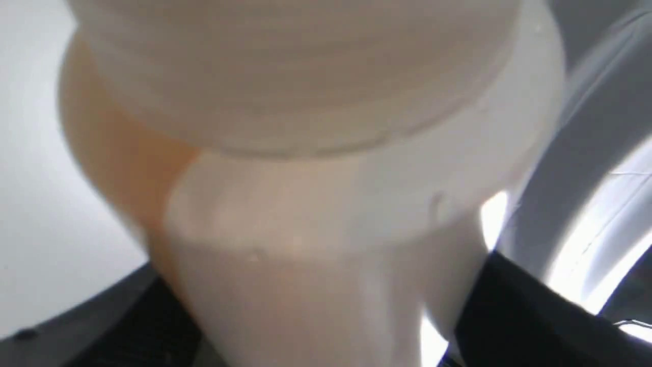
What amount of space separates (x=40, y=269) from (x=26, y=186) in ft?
0.277

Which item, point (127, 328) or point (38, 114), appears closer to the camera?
point (127, 328)

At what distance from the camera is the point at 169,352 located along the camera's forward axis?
0.307 ft

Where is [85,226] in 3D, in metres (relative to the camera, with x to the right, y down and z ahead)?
(-0.183, 0.041, 0.348)

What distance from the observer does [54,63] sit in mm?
253

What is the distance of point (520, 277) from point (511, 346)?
14 millimetres

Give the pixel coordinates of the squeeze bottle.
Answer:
(316, 214)

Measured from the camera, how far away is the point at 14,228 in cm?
29.2

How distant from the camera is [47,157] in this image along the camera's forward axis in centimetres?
28.4

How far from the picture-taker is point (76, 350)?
0.064 metres

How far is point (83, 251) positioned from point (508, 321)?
1.173 ft

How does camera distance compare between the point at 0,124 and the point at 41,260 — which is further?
the point at 41,260

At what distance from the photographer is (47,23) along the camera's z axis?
0.237 meters

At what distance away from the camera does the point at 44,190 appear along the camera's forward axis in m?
0.297

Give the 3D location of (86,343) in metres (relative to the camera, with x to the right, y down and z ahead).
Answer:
(-0.034, 0.025, 0.066)

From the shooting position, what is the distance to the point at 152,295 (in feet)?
0.282

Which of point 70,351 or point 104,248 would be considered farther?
point 104,248

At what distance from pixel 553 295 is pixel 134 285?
0.261ft
